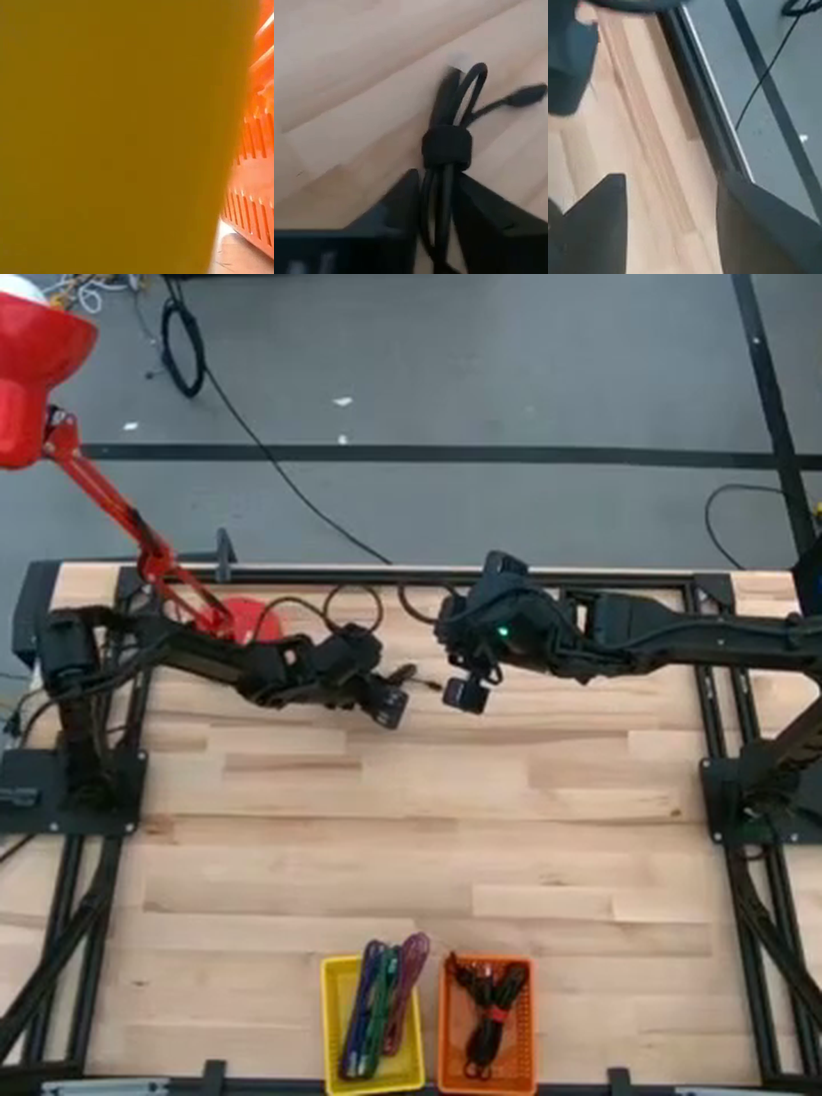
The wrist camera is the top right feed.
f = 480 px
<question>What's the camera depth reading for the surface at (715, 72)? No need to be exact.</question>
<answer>I'd estimate 1.7 m.</answer>
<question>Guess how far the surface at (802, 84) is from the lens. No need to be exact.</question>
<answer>About 1.9 m.</answer>
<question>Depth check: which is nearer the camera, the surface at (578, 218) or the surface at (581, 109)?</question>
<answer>The nearer one is the surface at (578, 218).</answer>
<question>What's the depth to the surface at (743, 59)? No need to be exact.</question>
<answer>Looks like 1.8 m.</answer>
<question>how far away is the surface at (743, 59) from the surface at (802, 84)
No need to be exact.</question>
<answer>About 0.3 m.</answer>
